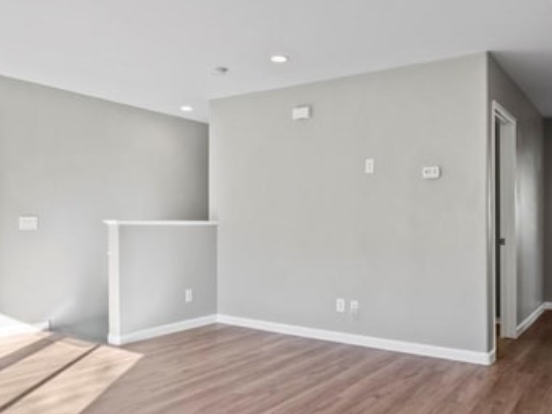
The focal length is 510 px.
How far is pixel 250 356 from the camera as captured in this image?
14.1ft

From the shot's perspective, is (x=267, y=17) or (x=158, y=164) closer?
(x=267, y=17)

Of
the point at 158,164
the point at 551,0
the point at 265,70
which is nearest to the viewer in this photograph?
the point at 551,0

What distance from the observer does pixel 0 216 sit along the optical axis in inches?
197

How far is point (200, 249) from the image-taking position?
5.62 metres

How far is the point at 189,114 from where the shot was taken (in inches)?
275

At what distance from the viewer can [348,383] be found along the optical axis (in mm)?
3596

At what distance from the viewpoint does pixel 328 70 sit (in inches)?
187

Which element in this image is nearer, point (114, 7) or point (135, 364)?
point (114, 7)

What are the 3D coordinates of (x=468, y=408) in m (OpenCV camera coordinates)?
(1.20, 1.26, 3.11)

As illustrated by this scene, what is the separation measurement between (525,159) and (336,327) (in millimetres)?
2920

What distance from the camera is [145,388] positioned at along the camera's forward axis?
3.47 meters

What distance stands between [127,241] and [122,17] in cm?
206

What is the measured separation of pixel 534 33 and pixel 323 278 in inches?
107

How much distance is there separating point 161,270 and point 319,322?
65.4 inches

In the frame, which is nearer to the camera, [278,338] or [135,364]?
[135,364]

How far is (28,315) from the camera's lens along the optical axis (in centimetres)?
520

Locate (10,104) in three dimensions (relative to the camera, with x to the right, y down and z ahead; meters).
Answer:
(-2.62, -1.00, 5.16)

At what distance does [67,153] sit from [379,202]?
3399 millimetres

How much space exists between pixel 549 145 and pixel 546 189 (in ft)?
2.02

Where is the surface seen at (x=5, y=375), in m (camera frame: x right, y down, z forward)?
(-1.99, 1.25, 3.76)

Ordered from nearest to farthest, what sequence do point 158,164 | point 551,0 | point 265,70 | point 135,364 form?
point 551,0 < point 135,364 < point 265,70 < point 158,164

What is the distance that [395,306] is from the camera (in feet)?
14.9
